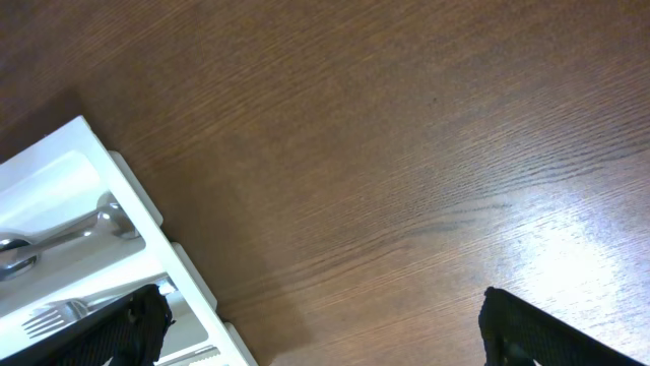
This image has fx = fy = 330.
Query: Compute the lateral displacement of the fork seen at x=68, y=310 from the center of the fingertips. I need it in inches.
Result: 11.7 in to the left
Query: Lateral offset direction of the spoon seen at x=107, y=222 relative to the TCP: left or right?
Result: left
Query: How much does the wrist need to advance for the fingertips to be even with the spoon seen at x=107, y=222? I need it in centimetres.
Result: 22.4 cm
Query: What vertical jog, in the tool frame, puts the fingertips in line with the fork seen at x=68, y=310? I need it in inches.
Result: 8.8 in down
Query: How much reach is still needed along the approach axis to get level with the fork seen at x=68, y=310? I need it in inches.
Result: 8.3 in
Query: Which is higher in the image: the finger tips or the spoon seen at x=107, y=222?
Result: the spoon seen at x=107, y=222
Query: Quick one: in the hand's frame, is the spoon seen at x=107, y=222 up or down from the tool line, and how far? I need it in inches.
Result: 4.4 in down
